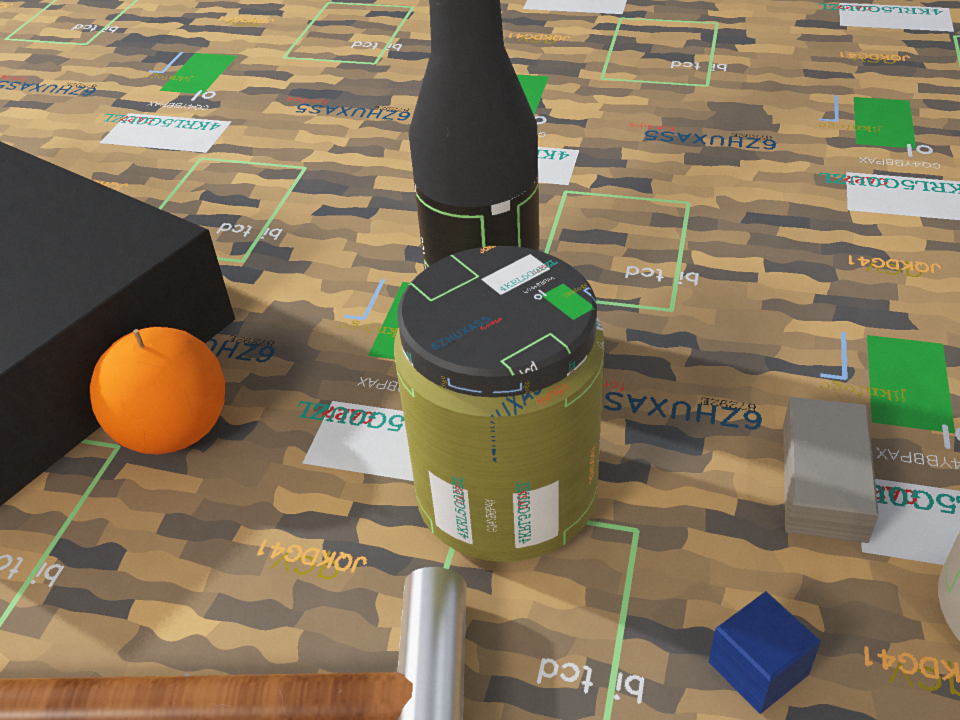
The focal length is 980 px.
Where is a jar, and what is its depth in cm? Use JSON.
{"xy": [502, 400], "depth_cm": 37.4}
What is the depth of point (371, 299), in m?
0.587
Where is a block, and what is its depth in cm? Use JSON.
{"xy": [829, 470], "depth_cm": 44.6}
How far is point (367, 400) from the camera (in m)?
0.525
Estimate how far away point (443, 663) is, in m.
0.383
